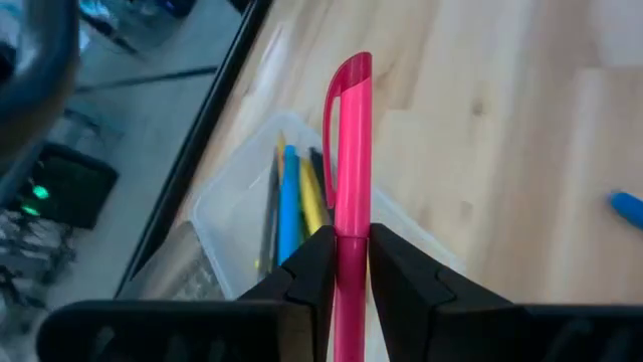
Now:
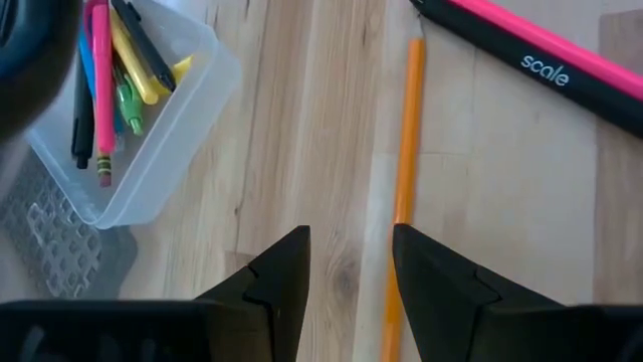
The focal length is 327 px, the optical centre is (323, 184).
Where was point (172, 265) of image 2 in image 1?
out of view
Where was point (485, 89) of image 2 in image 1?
out of view
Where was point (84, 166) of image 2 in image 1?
hidden
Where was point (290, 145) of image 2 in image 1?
out of view
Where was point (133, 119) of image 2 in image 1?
hidden
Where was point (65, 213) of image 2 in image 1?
hidden
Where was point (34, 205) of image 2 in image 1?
hidden
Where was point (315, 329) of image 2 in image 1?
out of view
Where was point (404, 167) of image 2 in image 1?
out of view
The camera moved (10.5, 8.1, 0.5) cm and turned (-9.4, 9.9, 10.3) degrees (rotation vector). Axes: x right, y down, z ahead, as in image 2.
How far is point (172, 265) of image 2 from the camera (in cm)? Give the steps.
Same point in image 1: out of view, so can't triangulate
Estimated depth ≈ 20.7 cm
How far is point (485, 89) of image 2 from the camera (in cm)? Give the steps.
Same point in image 1: out of view, so can't triangulate
Estimated depth ≈ 14.1 cm
